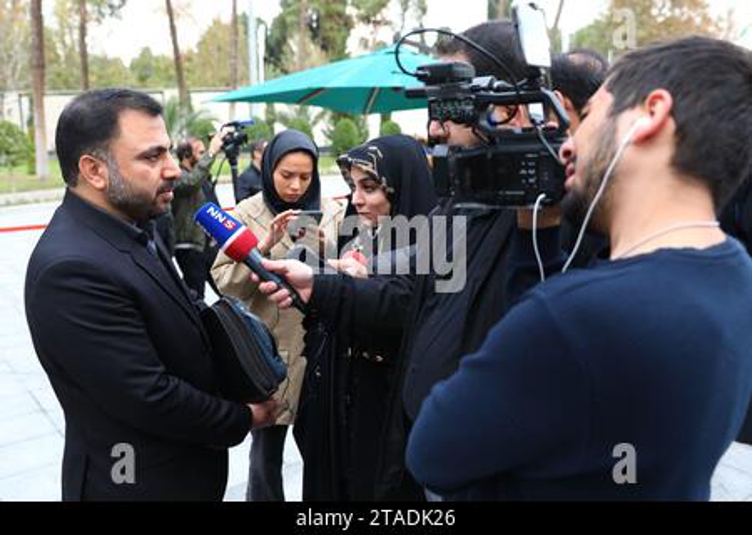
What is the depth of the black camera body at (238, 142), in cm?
552.7
